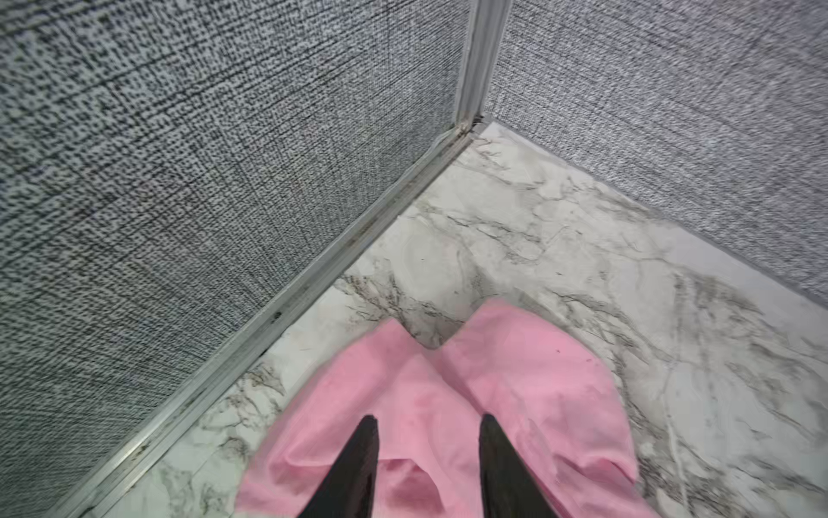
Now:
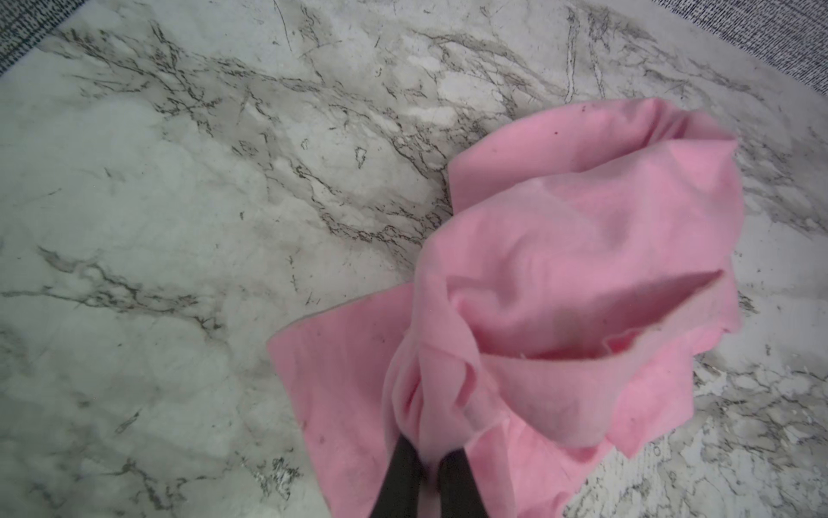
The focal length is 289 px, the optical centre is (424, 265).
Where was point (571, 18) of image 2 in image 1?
[678, 286]
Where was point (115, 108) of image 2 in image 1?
[364, 331]
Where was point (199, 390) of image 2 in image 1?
out of view
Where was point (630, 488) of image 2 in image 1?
out of view
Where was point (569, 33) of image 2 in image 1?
[675, 300]
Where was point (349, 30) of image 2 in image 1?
[502, 285]
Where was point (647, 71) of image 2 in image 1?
[753, 345]
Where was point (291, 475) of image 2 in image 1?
out of view
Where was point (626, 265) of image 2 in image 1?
out of view
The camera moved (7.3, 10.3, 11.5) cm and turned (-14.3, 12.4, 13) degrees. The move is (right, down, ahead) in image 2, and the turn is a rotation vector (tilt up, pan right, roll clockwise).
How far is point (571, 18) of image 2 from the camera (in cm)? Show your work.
In image 1: (678, 286)
Lens distortion: small, but non-square pixels can throw off triangulation
Depth by eye ~ 30.1 cm
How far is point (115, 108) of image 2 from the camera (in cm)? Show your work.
In image 1: (364, 331)
Lens distortion: small, but non-square pixels can throw off triangulation
Depth by eye ~ 18.0 cm
